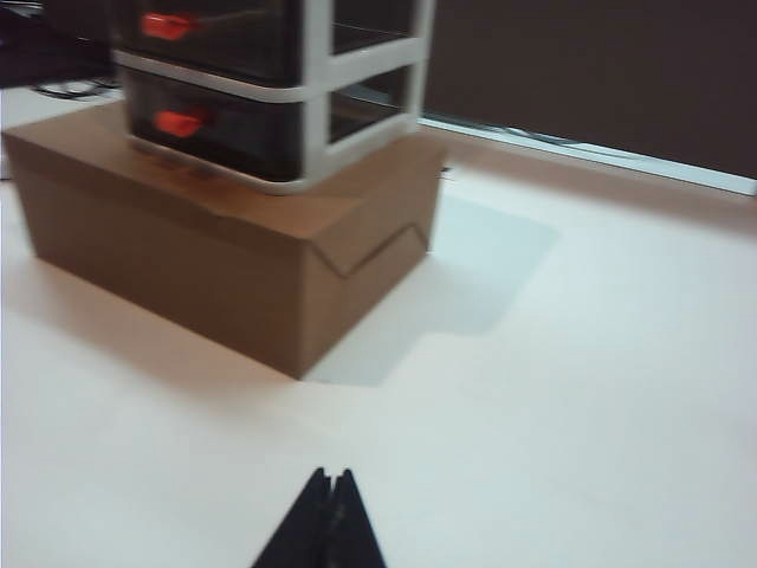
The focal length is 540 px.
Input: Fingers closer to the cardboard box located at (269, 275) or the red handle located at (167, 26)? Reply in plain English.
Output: That's the cardboard box.
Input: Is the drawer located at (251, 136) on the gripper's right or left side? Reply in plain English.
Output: Left.
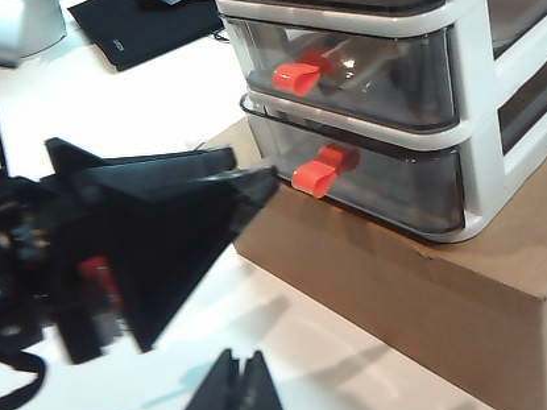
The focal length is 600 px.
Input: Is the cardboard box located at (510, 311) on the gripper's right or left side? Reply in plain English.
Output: Right.
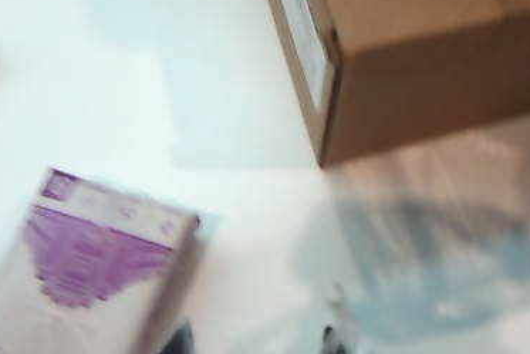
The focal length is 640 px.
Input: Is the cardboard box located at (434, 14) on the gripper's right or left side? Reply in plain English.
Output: Right.
